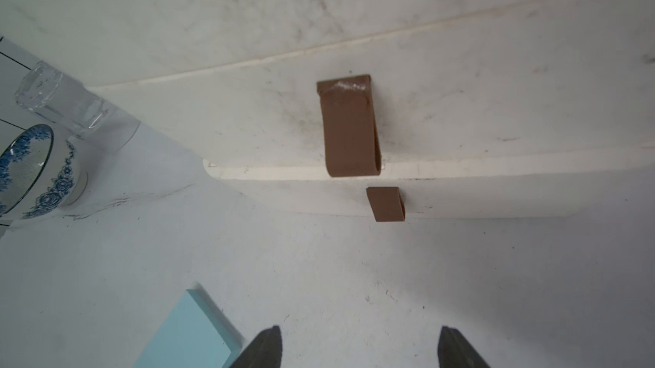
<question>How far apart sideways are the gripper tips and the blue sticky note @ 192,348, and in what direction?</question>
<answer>Something like 5.8 in to the left.</answer>
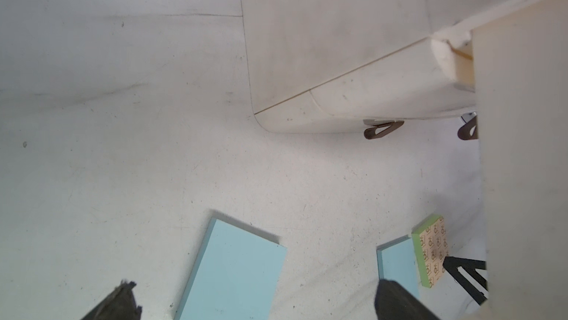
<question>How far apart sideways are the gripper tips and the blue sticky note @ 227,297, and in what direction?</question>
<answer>Something like 0.7 in to the left.</answer>
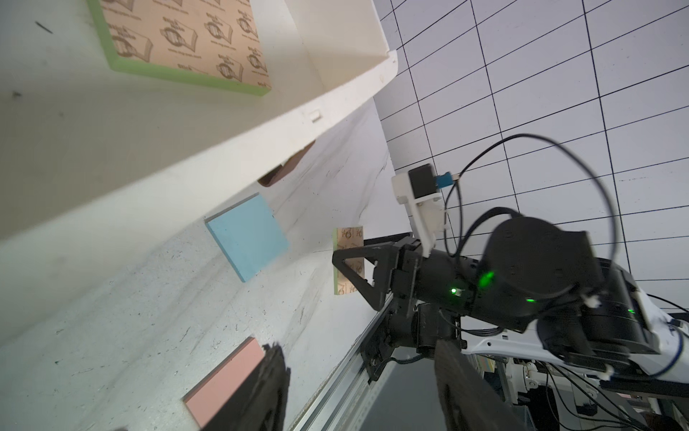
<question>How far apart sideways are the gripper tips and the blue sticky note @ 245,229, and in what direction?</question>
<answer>Something like 5.4 in to the left.</answer>
